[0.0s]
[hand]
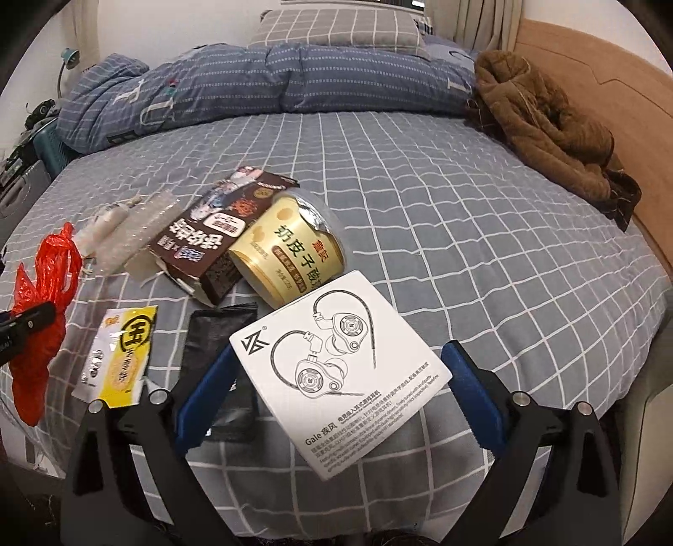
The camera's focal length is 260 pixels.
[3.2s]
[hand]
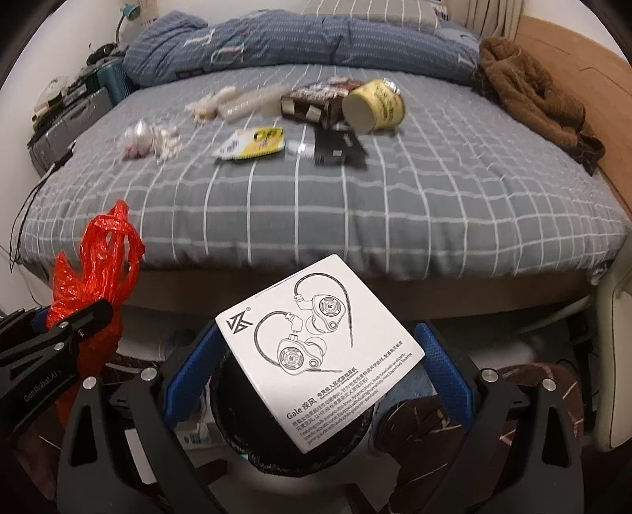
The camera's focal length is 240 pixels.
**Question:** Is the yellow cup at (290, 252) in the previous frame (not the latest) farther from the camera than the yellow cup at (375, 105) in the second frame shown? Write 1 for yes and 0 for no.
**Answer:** 0

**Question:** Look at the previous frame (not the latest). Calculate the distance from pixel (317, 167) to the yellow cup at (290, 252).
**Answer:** About 26.0 cm.

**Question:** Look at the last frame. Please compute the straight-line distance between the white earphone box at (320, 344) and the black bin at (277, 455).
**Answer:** About 37.2 cm.

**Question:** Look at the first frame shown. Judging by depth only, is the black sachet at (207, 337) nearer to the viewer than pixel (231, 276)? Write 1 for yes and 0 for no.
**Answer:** 1

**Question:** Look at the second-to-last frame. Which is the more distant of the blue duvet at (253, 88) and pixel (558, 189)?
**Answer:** The blue duvet at (253, 88).

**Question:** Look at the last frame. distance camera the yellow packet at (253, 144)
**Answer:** About 28.2 cm.

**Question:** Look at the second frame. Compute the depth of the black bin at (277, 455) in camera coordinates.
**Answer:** About 30.8 cm.

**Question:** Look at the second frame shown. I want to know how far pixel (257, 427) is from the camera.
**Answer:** About 38.7 cm.

